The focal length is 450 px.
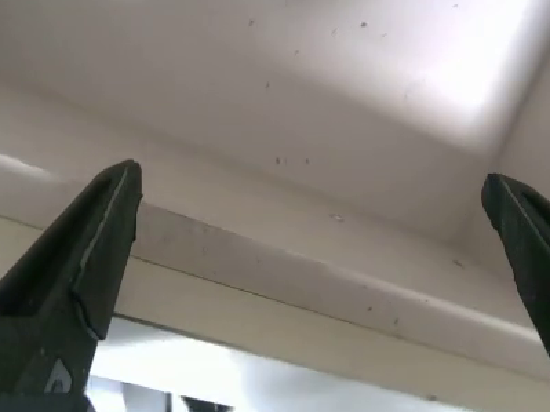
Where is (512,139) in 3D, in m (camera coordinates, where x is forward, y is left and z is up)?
(0.280, -0.150, 0.042)

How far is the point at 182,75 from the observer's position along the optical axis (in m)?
0.253

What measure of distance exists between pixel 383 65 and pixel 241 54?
0.085m

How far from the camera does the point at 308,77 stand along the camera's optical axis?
0.861ft

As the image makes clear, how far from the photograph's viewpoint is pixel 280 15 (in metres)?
0.248

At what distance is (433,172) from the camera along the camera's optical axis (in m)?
0.291

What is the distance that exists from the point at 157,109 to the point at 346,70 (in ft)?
0.369

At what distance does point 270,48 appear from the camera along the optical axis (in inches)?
10.00

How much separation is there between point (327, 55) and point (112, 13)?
0.120 metres

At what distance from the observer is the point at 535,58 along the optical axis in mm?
269

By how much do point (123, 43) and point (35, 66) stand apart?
49 millimetres

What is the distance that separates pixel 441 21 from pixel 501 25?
3.7 centimetres

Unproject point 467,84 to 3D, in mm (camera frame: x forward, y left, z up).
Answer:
(273, -119, 75)

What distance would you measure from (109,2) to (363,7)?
5.47 inches

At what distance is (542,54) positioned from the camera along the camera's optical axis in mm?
269

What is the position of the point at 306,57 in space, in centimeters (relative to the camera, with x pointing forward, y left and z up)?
(25.8, -1.8, 8.7)

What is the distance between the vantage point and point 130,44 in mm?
244

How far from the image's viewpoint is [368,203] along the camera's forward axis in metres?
0.292
